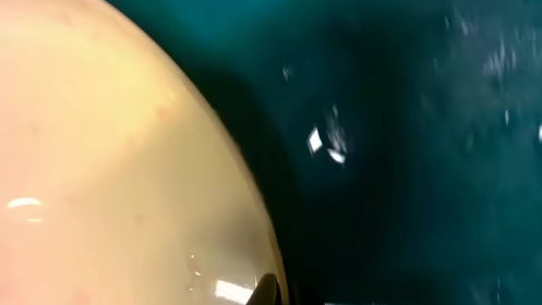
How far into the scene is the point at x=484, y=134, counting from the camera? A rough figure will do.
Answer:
76 millimetres.
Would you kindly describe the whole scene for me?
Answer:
A shiny, cream-coloured rounded object fills the left side of the view, with bright reflections on its surface and a small dark pointed shape at the bottom near its edge. The rest of the view is a dark, blurry teal surface with scattered white glints.
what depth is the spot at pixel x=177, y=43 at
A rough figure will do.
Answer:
93 millimetres.
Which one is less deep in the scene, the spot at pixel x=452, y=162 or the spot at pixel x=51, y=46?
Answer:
The spot at pixel x=452, y=162.
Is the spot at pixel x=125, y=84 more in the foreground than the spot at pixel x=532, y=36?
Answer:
No.
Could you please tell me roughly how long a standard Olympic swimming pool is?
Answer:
50 metres.
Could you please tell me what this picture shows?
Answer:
It is a close-up of a smooth, glossy, pale cream object with a curved edge, set against a dark teal background.
